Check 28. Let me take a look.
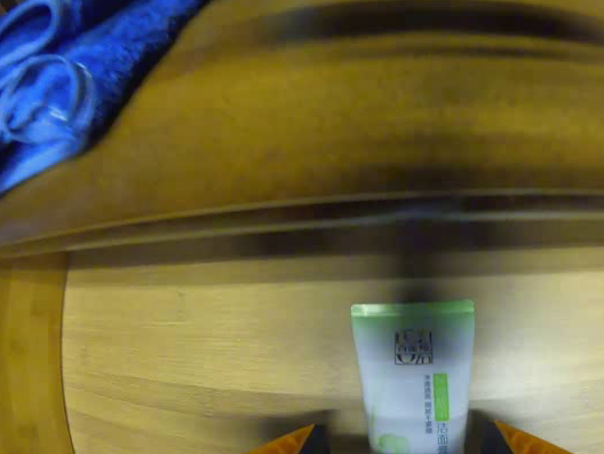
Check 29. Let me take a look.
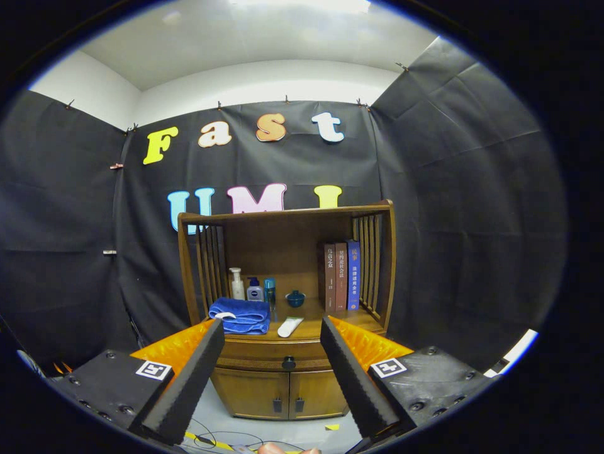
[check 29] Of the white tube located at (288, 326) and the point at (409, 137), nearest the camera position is the white tube located at (288, 326).
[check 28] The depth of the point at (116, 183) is 9.5 centimeters.
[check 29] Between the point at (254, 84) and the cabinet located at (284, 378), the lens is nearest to the cabinet located at (284, 378).
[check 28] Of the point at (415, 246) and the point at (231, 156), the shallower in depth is the point at (231, 156).
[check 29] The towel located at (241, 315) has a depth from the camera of 52.9 centimeters.
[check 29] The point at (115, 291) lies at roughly 86.8 centimeters from the camera.
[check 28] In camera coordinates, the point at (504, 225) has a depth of 15.0 centimeters.
